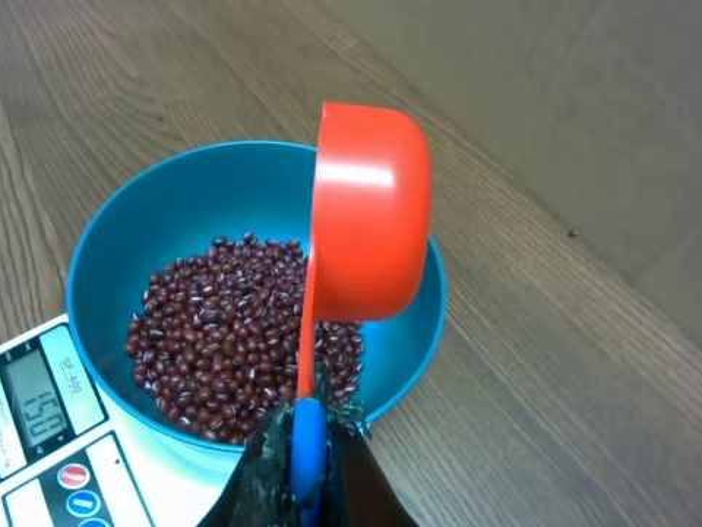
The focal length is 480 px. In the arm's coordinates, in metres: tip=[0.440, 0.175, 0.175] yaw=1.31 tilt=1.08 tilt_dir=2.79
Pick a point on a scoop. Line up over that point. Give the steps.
Scoop: pixel (370, 220)
Where the gripper would land: below the picture
Gap right in the picture ≈ 0.008 m
Gap up in the picture ≈ 0.043 m
Picture right, in the arm's axes = (cos(yaw), sin(yaw)) = (cos(1.31), sin(1.31)) = (0.258, 0.966)
Picture up, in the arm's axes = (-sin(yaw), cos(yaw)) = (-0.966, 0.258)
Move = gap right × picture right + gap up × picture up = 0.008 × (0.258, 0.966) + 0.043 × (-0.966, 0.258) = (-0.039, 0.019) m
Goal = tip + move = (0.440, 0.175) + (-0.039, 0.019) = (0.401, 0.194) m
Length of the move = √((-0.039)² + 0.019²) = 0.043 m
Already lined up (within 0.02 m)? 0.043 ≥ 0.02, so no
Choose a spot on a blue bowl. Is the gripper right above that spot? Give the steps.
Blue bowl: pixel (230, 189)
Where the gripper would land: below the picture
Gap right in the picture ≈ -0.037 m
Gap up in the picture ≈ 0.171 m
Picture right, in the arm's axes = (cos(yaw), sin(yaw)) = (cos(1.31), sin(1.31)) = (0.258, 0.966)
Picture up, in the arm's axes = (-sin(yaw), cos(yaw)) = (-0.966, 0.258)
Move = gap right × picture right + gap up × picture up = -0.037 × (0.258, 0.966) + 0.171 × (-0.966, 0.258) = (-0.175, 0.008) m
Goal = tip + move = (0.440, 0.175) + (-0.175, 0.008) = (0.265, 0.183) m
Length of the move = √((-0.175)² + 0.008²) = 0.175 m
Lined up (within 0.02 m)? 0.175 ≥ 0.02, so no
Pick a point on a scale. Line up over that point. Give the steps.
Scale: pixel (81, 467)
Where the gripper would land: below the picture
Gap right in the picture ≈ -0.094 m
Gap up in the picture ≈ 0.029 m
Picture right, in the arm's axes = (cos(yaw), sin(yaw)) = (cos(1.31), sin(1.31)) = (0.258, 0.966)
Picture up, in the arm's axes = (-sin(yaw), cos(yaw)) = (-0.966, 0.258)
Move = gap right × picture right + gap up × picture up = -0.094 × (0.258, 0.966) + 0.029 × (-0.966, 0.258) = (-0.052, -0.083) m
Goal = tip + move = (0.440, 0.175) + (-0.052, -0.083) = (0.388, 0.092) m
Length of the move = √((-0.052)² + (-0.083)²) = 0.098 m
Already lined up (within 0.02 m)? 0.098 ≥ 0.02, so no
